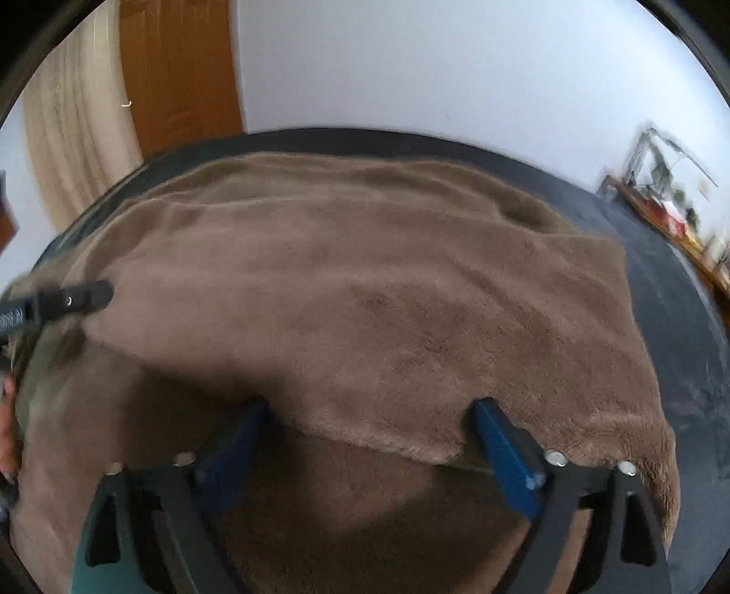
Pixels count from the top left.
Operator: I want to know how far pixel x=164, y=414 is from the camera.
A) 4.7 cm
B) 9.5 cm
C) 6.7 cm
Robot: B
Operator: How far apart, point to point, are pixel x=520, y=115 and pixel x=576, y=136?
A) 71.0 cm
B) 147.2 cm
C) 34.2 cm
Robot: C
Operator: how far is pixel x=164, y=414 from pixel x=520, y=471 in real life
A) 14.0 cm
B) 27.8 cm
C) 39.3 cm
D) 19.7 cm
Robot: A
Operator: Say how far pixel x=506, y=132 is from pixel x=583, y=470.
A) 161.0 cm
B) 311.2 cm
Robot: A
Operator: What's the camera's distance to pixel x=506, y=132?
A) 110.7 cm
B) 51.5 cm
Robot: A
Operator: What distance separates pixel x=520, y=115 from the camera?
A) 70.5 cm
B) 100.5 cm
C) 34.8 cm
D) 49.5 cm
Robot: B
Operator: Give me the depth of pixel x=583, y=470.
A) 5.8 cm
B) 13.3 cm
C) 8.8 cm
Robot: A
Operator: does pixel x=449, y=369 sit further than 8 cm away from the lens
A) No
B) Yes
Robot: B
